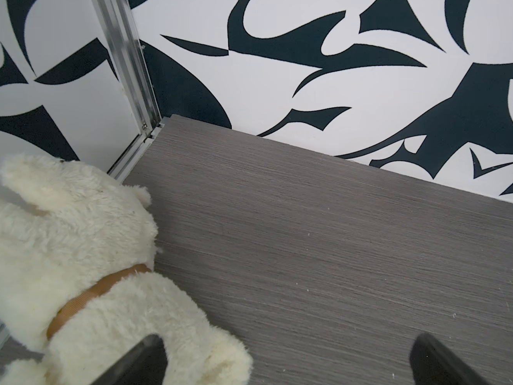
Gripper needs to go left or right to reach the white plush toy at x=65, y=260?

From what I can see, left.

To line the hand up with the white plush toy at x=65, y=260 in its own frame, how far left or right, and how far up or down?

The gripper should go 16.7cm left and 3.8cm down.

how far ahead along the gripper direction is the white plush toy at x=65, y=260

The white plush toy at x=65, y=260 is 9.7cm ahead.

